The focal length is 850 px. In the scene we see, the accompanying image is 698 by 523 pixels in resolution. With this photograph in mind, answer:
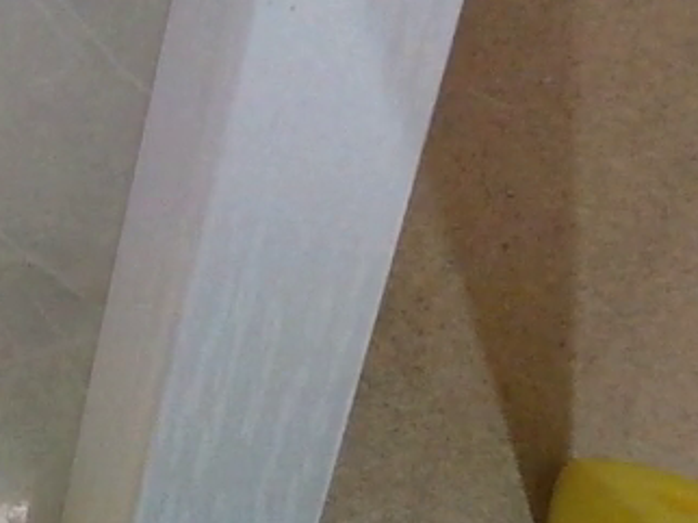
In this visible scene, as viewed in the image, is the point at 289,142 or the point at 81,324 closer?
the point at 289,142

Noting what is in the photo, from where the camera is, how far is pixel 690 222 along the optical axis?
0.117 meters

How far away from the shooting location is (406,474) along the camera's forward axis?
0.113 metres

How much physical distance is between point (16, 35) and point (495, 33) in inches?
2.07

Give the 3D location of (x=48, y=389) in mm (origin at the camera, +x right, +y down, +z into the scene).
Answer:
(-33, 14, 91)

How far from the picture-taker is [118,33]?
0.266 feet

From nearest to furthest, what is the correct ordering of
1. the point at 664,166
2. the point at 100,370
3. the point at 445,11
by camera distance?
the point at 445,11 < the point at 100,370 < the point at 664,166

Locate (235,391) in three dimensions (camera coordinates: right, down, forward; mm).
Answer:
(-10, 11, 75)

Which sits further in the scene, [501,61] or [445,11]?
[501,61]

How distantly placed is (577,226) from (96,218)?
60mm

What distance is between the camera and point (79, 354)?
3.57 inches

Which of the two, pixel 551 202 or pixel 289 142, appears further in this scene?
pixel 551 202

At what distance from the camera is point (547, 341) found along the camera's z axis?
0.376ft

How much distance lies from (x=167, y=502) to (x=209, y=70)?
1.49 inches

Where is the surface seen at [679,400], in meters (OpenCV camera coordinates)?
(0.046, 0.019, 0.127)

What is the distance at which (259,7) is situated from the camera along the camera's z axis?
6.3 centimetres

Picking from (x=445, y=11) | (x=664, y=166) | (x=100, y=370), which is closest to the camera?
(x=445, y=11)

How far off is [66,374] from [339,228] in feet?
0.124

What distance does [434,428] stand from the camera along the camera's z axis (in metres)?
0.112

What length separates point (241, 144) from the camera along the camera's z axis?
0.067 meters

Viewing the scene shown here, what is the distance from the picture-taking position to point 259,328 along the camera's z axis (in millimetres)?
74

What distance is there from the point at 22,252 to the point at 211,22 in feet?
0.109

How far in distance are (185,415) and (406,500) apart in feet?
0.160
